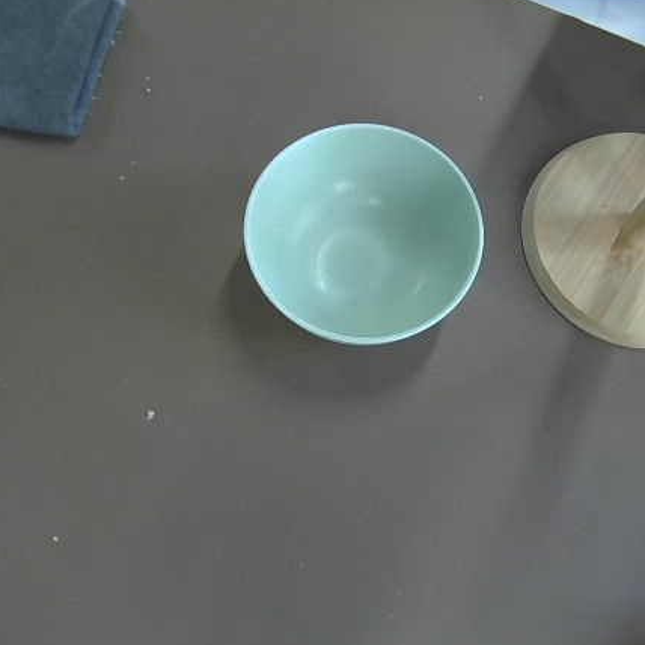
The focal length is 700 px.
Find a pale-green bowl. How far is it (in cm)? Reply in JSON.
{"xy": [362, 220], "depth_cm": 43.7}
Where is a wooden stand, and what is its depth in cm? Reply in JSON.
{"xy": [633, 223], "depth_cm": 43.0}
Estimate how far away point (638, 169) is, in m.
0.464
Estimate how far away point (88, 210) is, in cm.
44.4
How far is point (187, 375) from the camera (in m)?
0.417
